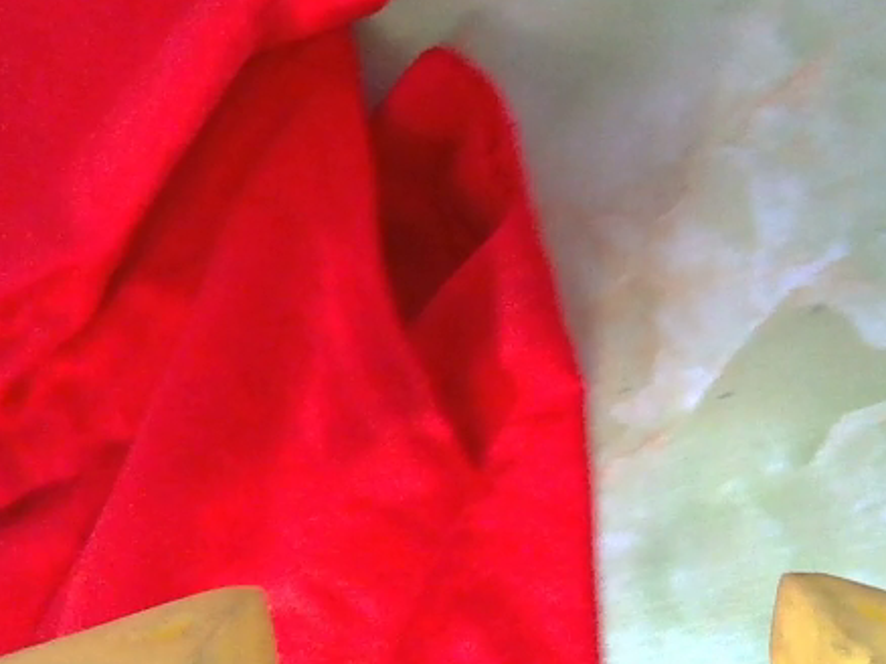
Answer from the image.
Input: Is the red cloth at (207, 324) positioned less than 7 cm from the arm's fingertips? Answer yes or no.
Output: No
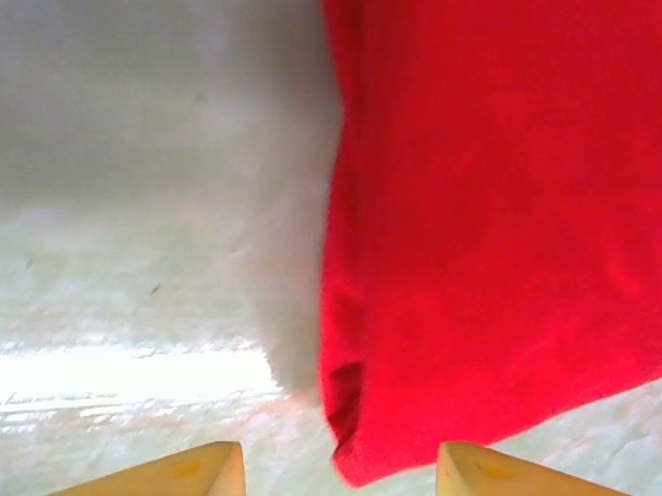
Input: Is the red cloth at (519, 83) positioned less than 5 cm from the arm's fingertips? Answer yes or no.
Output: No
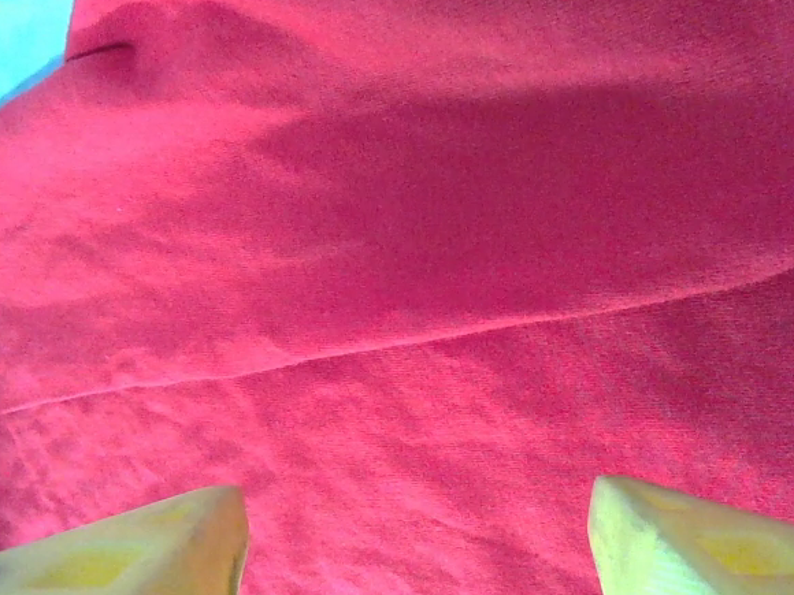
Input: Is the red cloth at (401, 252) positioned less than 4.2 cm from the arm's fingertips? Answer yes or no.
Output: No
